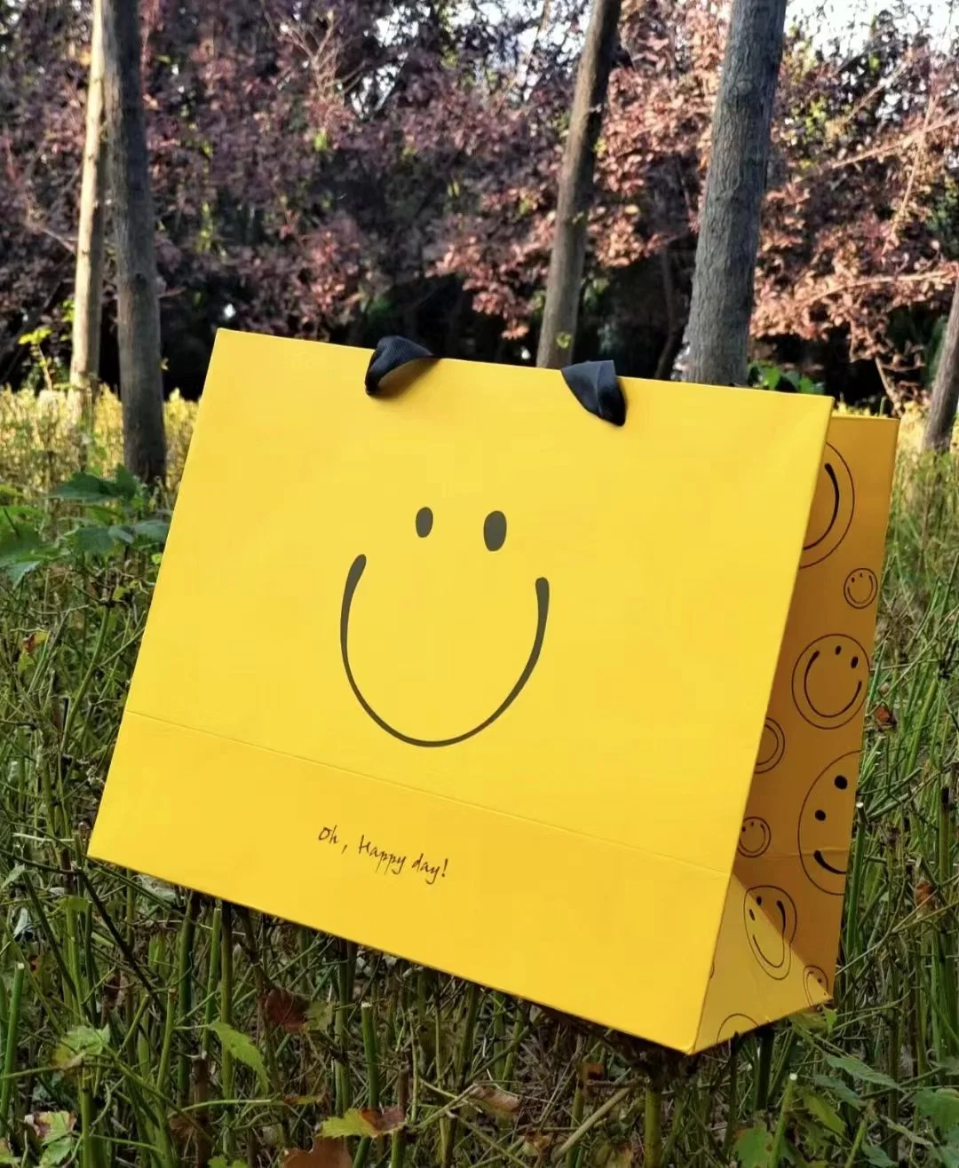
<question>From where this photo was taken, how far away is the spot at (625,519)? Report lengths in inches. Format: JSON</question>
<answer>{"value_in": 32.3}</answer>
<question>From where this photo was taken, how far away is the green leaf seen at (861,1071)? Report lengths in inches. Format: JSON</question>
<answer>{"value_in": 34.4}</answer>
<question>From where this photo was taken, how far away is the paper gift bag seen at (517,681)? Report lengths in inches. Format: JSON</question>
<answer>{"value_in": 32.6}</answer>
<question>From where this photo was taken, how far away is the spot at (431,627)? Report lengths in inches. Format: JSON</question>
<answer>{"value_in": 33.8}</answer>
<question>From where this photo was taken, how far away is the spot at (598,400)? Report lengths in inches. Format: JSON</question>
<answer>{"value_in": 32.6}</answer>
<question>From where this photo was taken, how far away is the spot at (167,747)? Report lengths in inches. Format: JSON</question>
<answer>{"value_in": 35.2}</answer>
